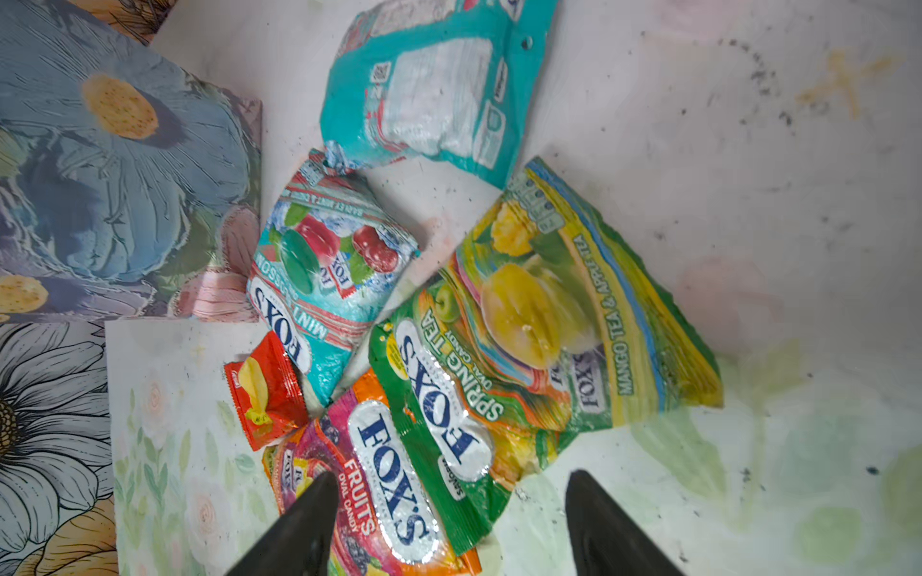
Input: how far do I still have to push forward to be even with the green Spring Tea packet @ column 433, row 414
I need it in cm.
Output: about 7.3 cm
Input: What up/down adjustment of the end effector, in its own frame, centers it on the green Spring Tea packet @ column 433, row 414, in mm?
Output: down by 46 mm
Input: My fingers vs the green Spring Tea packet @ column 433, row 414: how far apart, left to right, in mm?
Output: left by 12 mm
